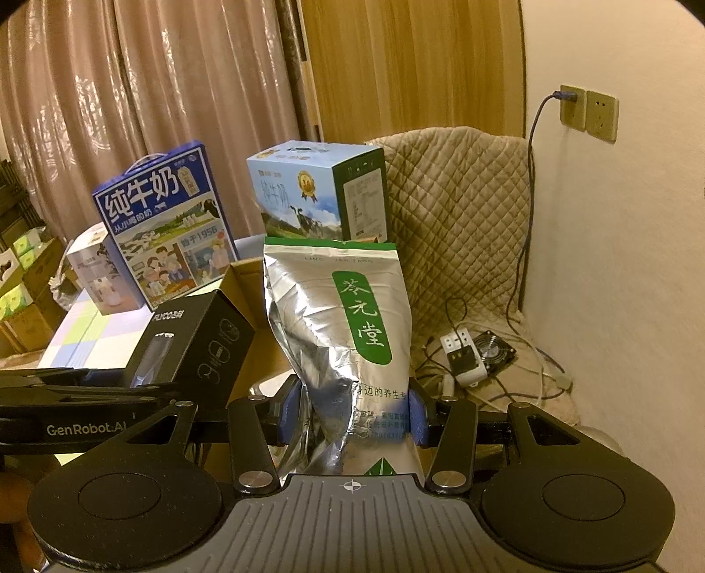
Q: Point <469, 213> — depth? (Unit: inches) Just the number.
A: 28.4
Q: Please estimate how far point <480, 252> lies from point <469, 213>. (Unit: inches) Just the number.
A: 4.3
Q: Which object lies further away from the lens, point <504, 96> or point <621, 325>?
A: point <504, 96>
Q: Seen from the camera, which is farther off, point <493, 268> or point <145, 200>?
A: point <493, 268>
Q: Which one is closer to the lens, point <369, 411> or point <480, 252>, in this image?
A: point <369, 411>
